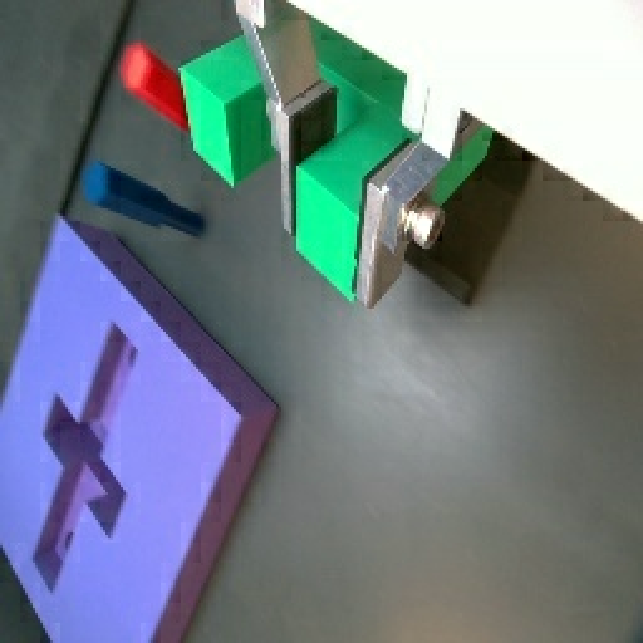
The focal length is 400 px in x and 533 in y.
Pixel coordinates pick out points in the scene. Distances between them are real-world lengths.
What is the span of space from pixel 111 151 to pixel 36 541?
0.930 ft

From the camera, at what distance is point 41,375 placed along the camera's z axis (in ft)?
1.14

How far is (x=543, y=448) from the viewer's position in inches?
9.11

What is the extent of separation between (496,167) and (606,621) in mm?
204

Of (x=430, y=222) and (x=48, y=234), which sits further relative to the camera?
(x=48, y=234)

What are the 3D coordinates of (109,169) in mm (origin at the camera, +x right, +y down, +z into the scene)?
(-135, -77, 258)

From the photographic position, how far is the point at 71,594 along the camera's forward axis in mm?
321

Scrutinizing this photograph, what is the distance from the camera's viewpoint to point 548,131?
2.58 inches

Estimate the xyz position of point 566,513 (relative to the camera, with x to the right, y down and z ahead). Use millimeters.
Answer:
(146, 82, 226)

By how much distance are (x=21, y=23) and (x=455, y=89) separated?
0.46 m

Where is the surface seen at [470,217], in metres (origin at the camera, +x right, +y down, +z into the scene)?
(0.099, -0.051, 0.248)

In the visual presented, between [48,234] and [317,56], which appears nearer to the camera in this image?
[317,56]

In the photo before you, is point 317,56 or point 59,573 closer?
point 317,56

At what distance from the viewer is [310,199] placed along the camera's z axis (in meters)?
0.14

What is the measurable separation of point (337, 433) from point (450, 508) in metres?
0.08

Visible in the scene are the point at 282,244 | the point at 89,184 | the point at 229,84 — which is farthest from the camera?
the point at 282,244

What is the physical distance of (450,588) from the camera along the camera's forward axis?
0.821 ft

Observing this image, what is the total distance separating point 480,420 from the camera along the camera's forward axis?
0.810 ft

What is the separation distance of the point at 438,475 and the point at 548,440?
6.7cm

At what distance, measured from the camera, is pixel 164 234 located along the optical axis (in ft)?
1.19

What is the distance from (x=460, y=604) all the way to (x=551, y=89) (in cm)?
25.2

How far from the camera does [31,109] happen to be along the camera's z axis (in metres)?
0.39

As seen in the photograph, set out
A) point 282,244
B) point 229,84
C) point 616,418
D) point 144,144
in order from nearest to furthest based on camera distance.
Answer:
point 229,84, point 616,418, point 282,244, point 144,144
